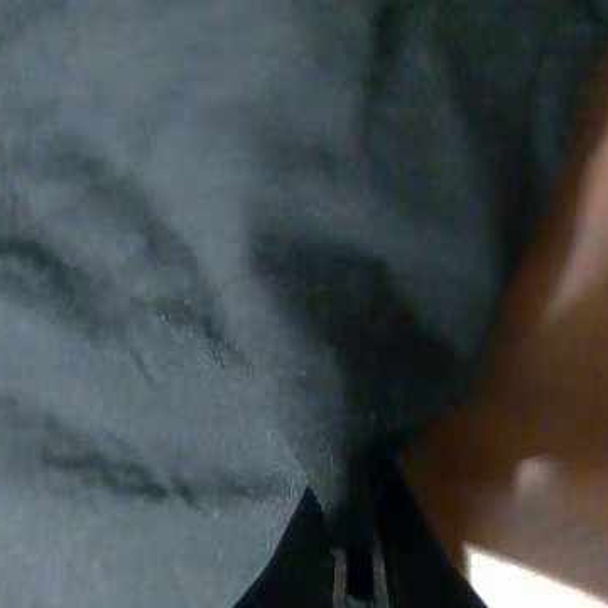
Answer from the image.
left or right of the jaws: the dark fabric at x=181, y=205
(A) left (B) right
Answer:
A
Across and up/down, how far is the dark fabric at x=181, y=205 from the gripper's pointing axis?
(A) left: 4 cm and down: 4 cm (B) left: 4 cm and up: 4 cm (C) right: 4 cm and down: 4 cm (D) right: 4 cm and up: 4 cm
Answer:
B
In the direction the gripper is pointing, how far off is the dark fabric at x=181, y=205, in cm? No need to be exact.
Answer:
4 cm
